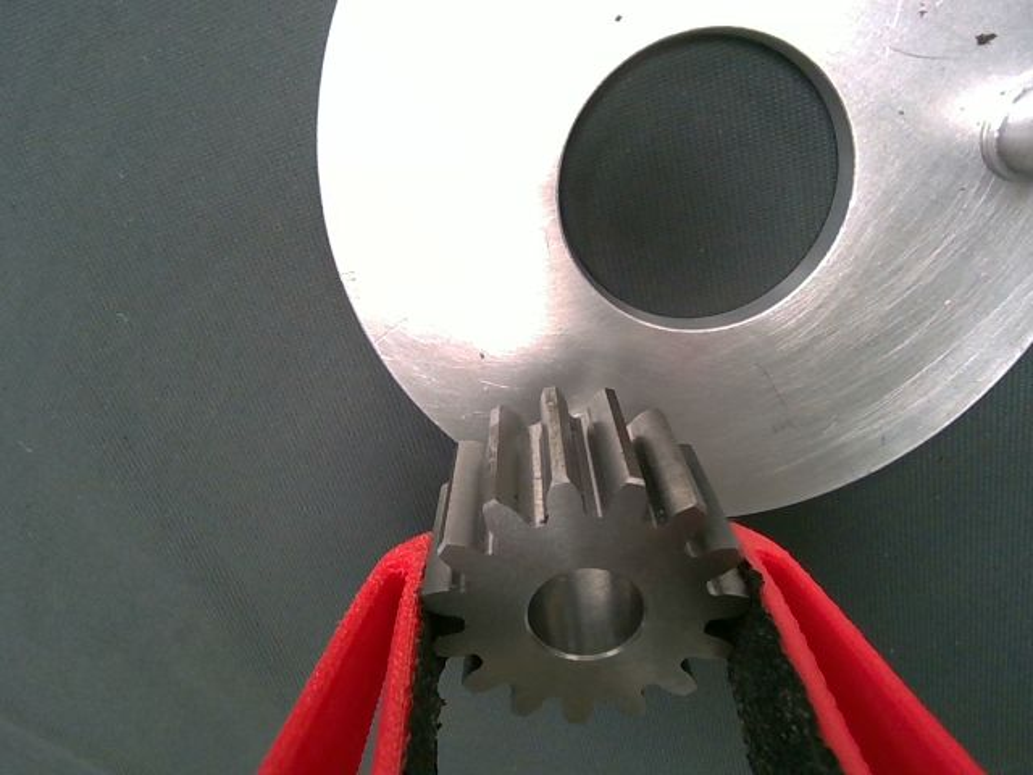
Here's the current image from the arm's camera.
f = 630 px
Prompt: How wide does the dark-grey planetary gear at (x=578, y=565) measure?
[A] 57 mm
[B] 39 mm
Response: B

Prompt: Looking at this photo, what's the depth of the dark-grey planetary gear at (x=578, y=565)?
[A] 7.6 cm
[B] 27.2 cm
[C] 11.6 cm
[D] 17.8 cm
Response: A

